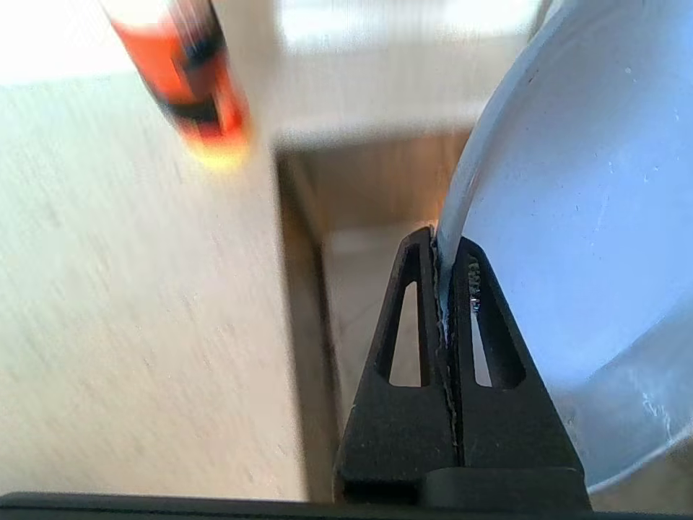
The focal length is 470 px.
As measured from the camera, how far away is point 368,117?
1.297 feet

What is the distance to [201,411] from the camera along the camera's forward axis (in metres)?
0.320

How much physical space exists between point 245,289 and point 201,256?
1.67 inches

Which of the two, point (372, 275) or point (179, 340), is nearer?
point (179, 340)

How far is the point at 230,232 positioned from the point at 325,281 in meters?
0.228

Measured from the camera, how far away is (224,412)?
319 millimetres

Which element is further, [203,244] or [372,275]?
[372,275]

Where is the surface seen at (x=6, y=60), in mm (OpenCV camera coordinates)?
(-285, -168, 423)

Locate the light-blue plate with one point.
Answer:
(649,216)

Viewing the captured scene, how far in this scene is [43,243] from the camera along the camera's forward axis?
36.8 cm

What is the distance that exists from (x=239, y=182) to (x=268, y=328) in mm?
120

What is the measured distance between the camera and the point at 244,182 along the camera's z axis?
37.9 cm

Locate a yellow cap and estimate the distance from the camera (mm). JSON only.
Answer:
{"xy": [222, 153], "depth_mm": 385}

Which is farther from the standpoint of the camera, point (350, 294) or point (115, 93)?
point (350, 294)

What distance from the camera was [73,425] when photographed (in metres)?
0.317

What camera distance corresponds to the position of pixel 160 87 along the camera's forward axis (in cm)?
32.5

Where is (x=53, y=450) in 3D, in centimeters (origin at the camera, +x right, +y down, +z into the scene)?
(-18.4, 12.1, 31.1)

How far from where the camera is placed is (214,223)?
36.8cm

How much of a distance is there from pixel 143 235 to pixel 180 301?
0.202 ft
